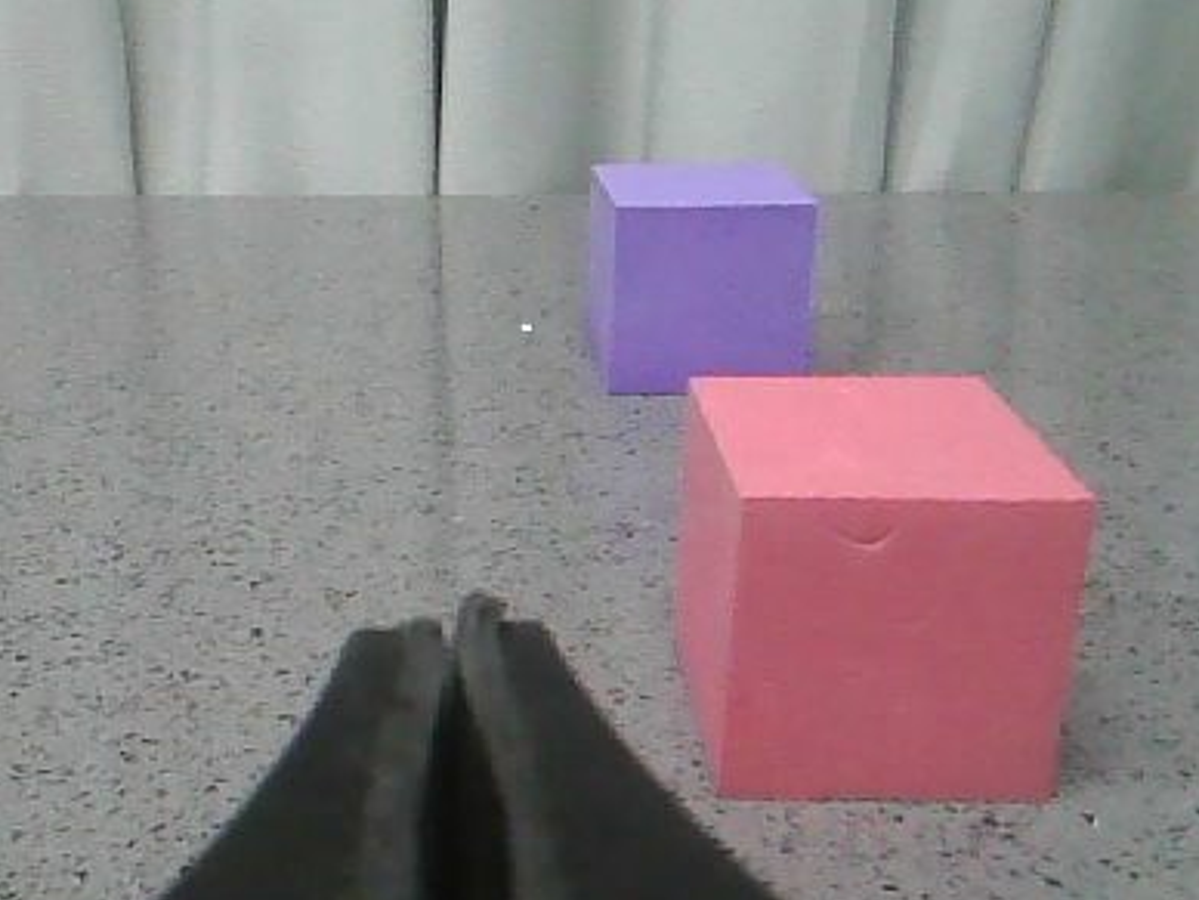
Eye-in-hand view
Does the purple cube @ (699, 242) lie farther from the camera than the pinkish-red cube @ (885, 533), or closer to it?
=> farther
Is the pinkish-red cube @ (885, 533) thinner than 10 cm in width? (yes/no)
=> yes
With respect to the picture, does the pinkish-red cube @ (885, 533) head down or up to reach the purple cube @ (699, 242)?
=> up
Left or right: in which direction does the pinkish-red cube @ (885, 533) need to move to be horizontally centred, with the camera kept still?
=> left
